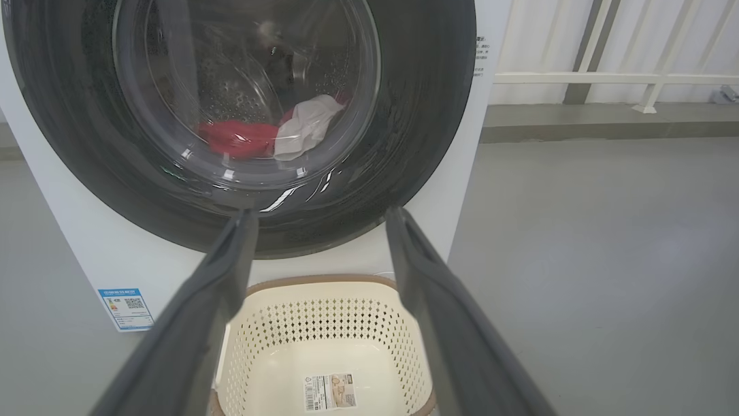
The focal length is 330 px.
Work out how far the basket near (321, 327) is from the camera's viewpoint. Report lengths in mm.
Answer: 585
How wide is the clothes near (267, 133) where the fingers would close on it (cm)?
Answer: 5.7
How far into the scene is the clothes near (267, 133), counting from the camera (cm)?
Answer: 51.0
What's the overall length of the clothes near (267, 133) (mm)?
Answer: 114
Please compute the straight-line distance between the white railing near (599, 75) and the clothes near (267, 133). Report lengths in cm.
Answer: 142.9
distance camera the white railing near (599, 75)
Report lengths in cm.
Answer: 125.0
